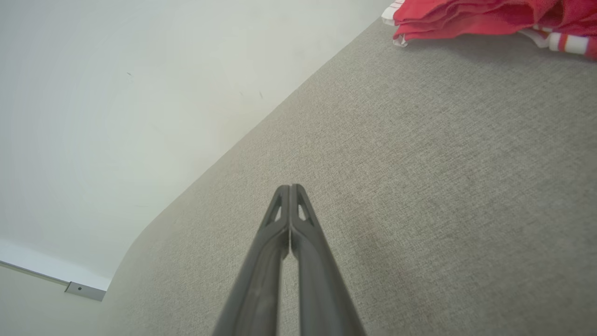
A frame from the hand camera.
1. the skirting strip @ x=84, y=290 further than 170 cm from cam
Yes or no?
no
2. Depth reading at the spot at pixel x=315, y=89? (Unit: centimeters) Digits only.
33.9
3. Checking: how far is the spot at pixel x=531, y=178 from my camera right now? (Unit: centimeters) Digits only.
11.5
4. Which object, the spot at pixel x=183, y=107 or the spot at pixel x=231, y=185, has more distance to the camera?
spot at pixel x=183, y=107
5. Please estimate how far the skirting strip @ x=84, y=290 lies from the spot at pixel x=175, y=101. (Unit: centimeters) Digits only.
101.8
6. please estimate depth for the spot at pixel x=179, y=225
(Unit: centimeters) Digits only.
38.8
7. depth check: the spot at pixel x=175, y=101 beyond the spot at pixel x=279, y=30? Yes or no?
yes
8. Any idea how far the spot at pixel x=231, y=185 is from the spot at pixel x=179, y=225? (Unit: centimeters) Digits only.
13.5
